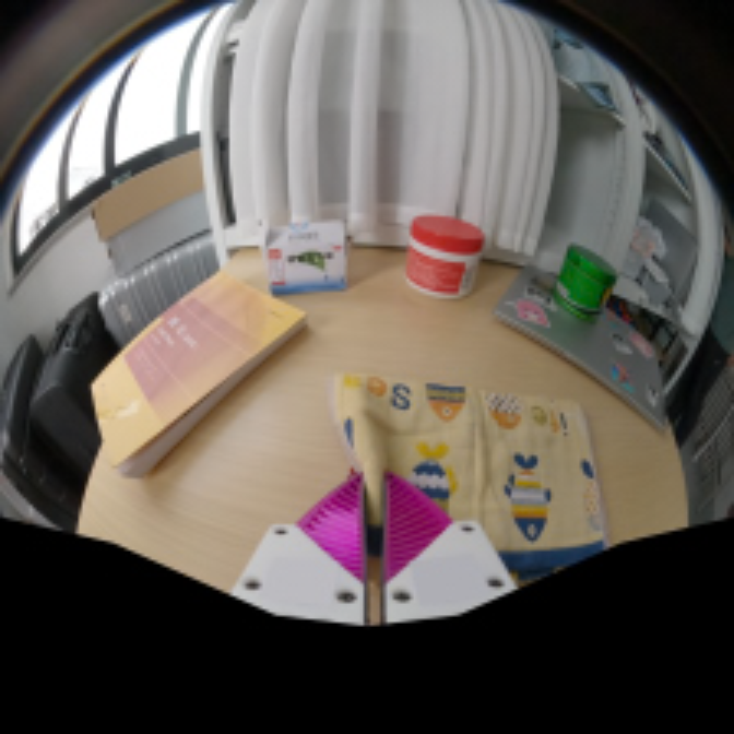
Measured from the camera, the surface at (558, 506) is 16 centimetres away.
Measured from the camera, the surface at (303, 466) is 20 centimetres away.
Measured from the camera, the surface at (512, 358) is 28 centimetres away.
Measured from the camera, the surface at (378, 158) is 33 centimetres away.
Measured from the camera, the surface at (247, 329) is 27 centimetres away.
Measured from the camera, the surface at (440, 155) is 32 centimetres away.
